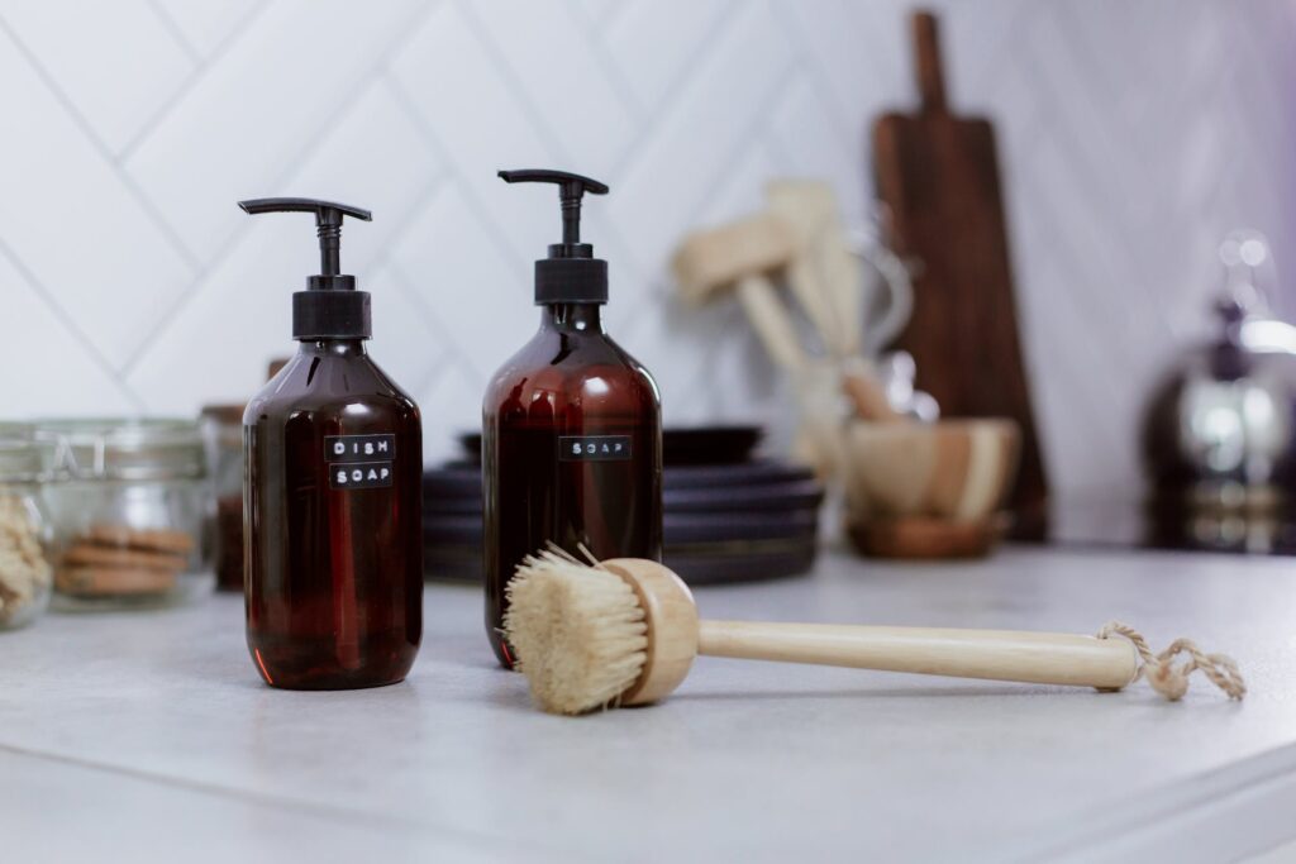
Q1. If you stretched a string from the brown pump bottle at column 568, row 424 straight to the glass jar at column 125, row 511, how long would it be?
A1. 0.27 metres

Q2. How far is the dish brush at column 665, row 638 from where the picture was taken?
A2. 0.90 metres

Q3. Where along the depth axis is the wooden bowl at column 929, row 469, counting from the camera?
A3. 1.41 metres

